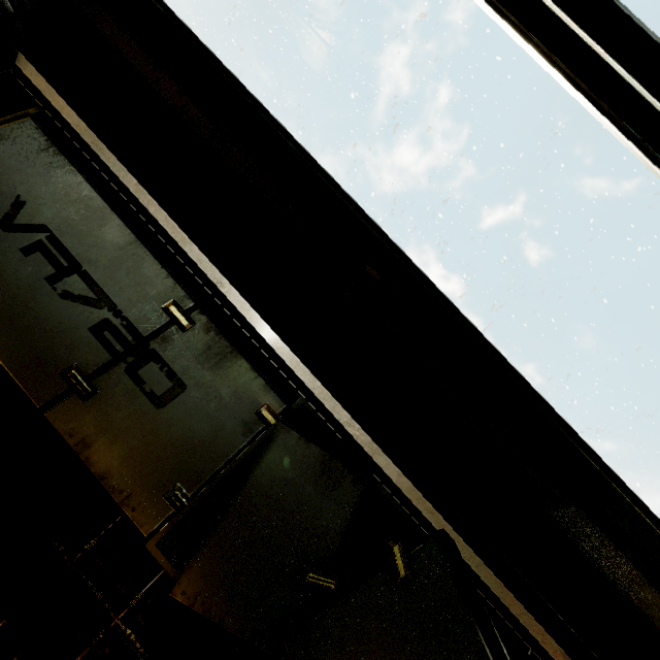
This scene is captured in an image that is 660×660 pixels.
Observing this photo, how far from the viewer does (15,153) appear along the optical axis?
1.26m

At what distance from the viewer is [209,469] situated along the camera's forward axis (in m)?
1.10

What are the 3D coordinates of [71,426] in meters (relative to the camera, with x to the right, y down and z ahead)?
(-0.81, 0.30, 1.04)

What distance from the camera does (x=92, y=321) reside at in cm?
115

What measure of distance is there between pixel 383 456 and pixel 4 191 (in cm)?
169

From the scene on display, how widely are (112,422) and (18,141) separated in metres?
1.17

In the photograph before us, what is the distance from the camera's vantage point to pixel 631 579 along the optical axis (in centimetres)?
104

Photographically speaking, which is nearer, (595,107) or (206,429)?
(595,107)

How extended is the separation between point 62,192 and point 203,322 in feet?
2.43

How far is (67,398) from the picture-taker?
106 centimetres

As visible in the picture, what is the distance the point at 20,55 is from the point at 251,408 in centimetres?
171

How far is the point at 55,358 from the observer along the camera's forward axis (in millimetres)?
1085

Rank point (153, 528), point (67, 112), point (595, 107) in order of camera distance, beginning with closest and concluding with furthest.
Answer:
point (595, 107)
point (153, 528)
point (67, 112)

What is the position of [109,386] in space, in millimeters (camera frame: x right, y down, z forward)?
(-734, 187, 1101)

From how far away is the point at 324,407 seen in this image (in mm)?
1243

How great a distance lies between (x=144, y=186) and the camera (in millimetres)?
1283

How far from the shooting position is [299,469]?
3.80 ft

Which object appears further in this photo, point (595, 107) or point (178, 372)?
point (178, 372)

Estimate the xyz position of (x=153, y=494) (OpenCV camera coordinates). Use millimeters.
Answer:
(-556, 517, 1038)

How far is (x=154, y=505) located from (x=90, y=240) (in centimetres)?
97

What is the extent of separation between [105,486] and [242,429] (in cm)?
43

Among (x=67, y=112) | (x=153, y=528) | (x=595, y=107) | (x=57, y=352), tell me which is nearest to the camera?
(x=595, y=107)
